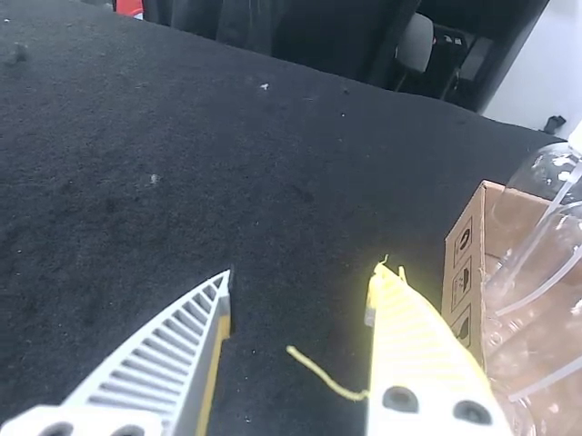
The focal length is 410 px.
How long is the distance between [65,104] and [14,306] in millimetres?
196

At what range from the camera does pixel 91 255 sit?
244mm

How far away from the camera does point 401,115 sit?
40.2cm

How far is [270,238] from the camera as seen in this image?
271 millimetres

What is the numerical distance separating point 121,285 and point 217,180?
10.6cm

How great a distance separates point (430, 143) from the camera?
37.3cm

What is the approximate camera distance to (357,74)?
1.836 feet

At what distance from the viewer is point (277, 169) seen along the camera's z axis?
32.2 centimetres

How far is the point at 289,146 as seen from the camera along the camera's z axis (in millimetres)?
345

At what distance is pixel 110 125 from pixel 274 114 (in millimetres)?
139

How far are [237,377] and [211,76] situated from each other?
30.1cm

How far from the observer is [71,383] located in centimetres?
19.2

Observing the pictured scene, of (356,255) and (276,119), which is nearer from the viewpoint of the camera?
(356,255)

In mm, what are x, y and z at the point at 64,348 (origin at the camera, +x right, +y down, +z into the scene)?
(-106, 66, 204)

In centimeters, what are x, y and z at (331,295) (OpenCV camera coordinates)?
(3.0, 4.9, 24.6)

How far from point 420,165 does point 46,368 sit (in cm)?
29.7

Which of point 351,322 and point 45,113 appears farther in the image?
point 45,113

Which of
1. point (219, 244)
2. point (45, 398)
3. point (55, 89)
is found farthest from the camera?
point (55, 89)

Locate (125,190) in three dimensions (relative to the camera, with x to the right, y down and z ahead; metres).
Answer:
(-0.107, -0.016, 0.285)

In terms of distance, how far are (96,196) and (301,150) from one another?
0.16 meters

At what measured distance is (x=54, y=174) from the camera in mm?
287

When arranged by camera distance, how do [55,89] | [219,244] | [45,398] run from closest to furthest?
[45,398] → [219,244] → [55,89]

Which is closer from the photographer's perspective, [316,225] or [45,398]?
[45,398]
